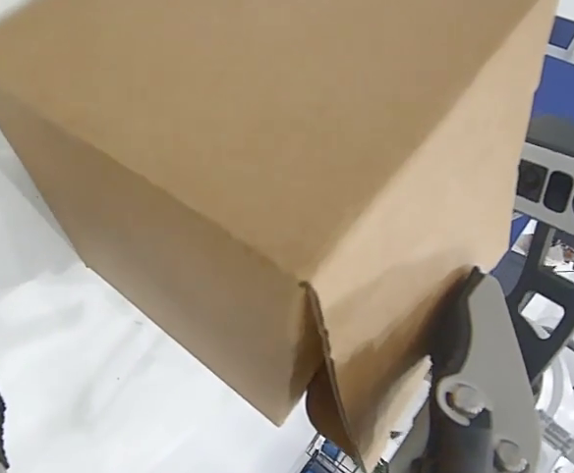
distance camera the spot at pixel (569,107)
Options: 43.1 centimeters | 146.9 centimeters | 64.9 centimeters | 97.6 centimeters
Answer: 97.6 centimeters
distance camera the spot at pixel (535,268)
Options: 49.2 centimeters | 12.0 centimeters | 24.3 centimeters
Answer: 24.3 centimeters
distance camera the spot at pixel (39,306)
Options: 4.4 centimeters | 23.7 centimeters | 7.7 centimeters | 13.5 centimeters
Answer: 13.5 centimeters
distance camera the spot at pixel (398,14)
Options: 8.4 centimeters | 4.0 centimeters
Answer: 8.4 centimeters
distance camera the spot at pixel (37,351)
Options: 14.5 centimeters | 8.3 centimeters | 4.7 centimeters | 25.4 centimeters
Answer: 14.5 centimeters
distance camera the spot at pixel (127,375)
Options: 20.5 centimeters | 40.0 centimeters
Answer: 20.5 centimeters
